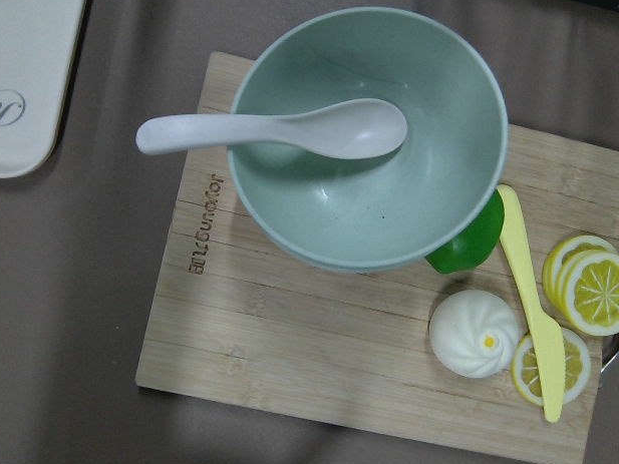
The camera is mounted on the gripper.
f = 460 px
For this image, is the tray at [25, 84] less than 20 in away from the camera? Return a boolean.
True

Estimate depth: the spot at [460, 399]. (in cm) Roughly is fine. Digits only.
34

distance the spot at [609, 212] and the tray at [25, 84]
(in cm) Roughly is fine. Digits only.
44

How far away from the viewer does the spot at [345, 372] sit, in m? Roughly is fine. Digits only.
0.33

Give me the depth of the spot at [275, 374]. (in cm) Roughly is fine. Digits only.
33

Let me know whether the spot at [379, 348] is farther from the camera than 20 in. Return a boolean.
False

